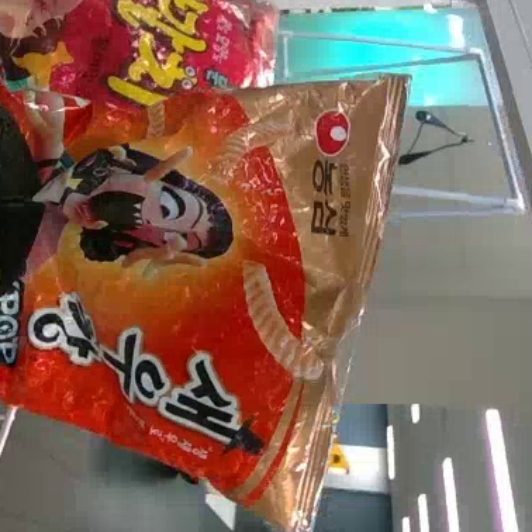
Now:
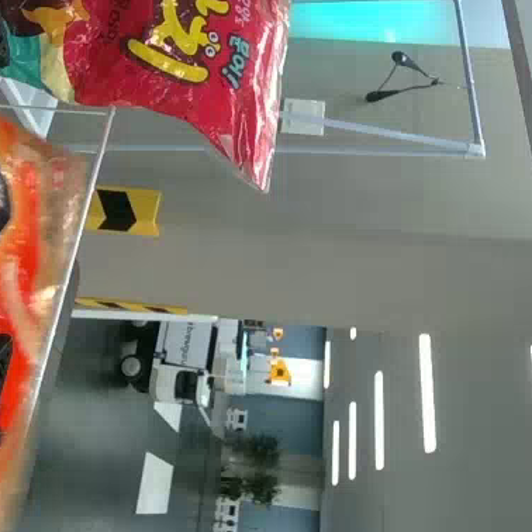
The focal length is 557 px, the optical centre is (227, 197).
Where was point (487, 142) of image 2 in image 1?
[528, 198]
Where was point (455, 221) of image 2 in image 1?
[501, 281]
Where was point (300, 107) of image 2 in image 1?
hidden
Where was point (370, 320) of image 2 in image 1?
[424, 393]
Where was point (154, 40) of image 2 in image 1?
[131, 75]
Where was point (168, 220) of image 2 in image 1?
hidden
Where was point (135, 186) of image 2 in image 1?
hidden
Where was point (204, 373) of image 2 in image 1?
hidden
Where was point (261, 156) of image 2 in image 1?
hidden
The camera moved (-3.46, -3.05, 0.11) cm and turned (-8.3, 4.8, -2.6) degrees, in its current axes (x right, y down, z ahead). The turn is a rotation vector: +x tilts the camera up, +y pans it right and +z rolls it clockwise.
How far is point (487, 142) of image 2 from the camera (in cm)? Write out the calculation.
Match in image 1: (528, 198)
Lens distortion: small
Corrected for the turn = (528, 198) rotated by (8.3, -4.8, 2.6) degrees = (474, 131)
Disparity in x = 474 − 487 = -13 px
Pixels from centre = 474 − 227 = 247 px
Depth = (focal length × move right − pixels from centre × move ahead) ÷ disparity = (557 × (-3.46) − 247 × 0.11) ÷ (-13) = (-1927.22 − 27.17) ÷ (-13) = -1954.39 ÷ (-13) = 150.3 cm
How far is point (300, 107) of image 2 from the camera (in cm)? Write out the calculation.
Match in image 1: hidden, so can't triangulate
Depth by eye ≈ 160.6 cm
